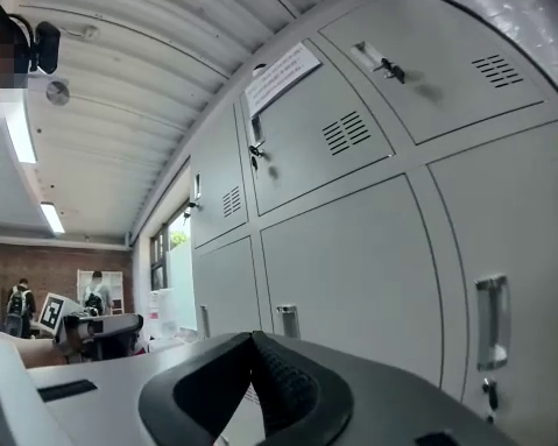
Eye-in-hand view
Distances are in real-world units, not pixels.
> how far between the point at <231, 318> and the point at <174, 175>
215 cm.
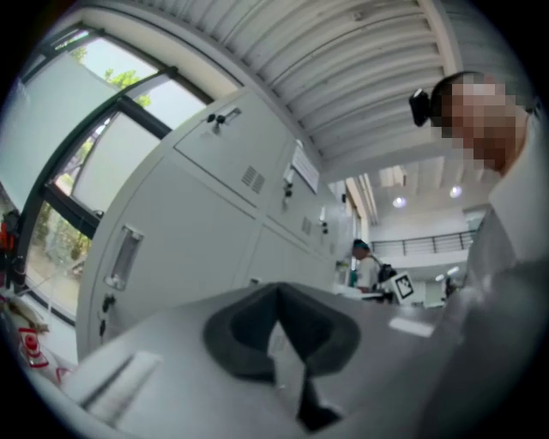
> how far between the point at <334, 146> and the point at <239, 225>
180 cm.
